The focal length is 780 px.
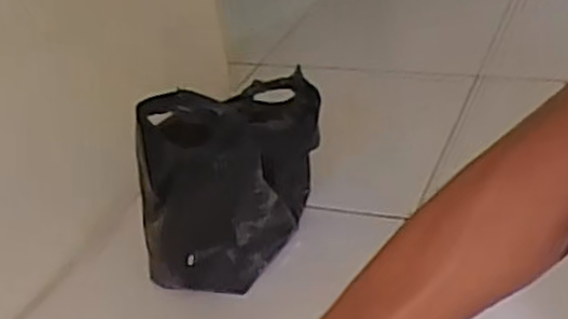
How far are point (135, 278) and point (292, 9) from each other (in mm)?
786

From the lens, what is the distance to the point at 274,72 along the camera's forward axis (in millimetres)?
1348

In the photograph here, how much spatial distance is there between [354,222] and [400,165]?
0.286 m

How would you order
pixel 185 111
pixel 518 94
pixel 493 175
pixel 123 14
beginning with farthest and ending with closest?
pixel 123 14, pixel 518 94, pixel 185 111, pixel 493 175

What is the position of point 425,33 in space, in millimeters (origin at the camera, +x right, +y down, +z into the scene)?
(286, -254, 1572)

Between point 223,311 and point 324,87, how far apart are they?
0.455 m

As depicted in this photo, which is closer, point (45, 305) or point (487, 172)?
point (487, 172)

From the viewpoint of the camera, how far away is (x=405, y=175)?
124.1cm

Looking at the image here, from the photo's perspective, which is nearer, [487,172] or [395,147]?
[487,172]

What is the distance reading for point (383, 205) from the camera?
1.245 meters

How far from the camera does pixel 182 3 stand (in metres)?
1.368

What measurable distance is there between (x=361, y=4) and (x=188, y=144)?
2.630 feet

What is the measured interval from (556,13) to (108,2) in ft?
2.667

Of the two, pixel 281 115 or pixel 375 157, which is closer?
pixel 281 115

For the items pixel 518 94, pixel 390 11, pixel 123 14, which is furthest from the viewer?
pixel 390 11

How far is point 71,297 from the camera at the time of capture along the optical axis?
34.58 inches

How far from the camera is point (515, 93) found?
119.5cm

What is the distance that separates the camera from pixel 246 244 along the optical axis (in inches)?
35.12

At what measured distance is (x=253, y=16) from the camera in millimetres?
1469

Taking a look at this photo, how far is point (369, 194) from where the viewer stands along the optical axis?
1.244 metres

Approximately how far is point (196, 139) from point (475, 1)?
90.2 cm

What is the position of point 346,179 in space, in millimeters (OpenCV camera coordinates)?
(99, 32, 1234)

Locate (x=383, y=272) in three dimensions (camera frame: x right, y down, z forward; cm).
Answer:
(5.1, 5.8, 39.7)
